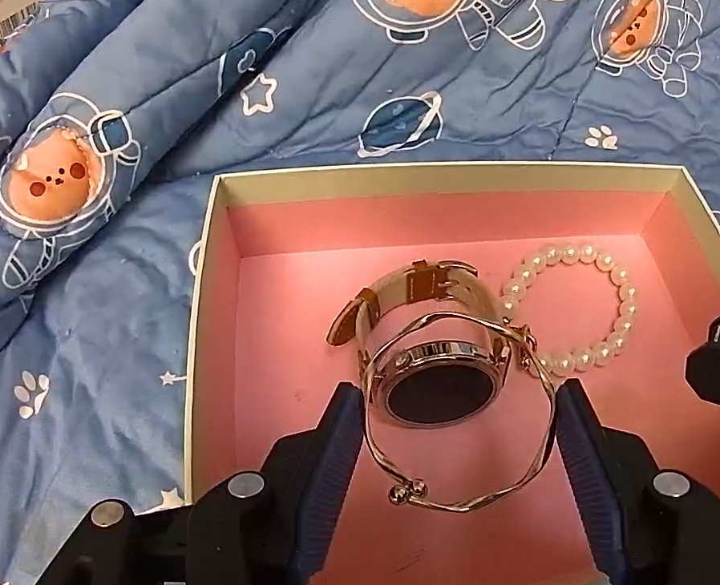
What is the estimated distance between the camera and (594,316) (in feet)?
0.635

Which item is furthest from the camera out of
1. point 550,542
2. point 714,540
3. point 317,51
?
point 317,51

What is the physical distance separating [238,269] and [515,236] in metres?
0.123

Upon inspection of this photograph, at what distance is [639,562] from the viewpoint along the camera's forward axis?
5.9 cm

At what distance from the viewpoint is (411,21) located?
0.213 metres

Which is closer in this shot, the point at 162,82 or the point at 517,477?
the point at 517,477

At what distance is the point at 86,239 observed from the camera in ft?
0.638

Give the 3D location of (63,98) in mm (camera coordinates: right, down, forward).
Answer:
(-136, -80, 176)

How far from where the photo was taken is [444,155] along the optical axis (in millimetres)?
248

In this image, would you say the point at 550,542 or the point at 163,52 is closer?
the point at 550,542

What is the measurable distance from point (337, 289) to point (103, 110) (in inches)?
5.09

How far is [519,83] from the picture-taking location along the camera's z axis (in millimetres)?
246

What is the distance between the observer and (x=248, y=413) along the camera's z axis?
174 mm

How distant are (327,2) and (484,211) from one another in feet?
0.464

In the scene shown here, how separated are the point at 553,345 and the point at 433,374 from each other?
0.067m

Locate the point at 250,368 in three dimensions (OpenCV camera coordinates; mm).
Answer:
(-42, 29, 184)

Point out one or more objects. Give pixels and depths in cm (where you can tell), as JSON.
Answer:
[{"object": "blue astronaut-bear quilt", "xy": [543, 6], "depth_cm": 21.8}, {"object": "watch", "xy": [438, 390], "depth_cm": 15.4}, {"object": "thin silver bangle", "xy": [503, 490]}, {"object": "pearl bracelet", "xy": [612, 309]}]

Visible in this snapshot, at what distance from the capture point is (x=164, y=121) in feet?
0.652
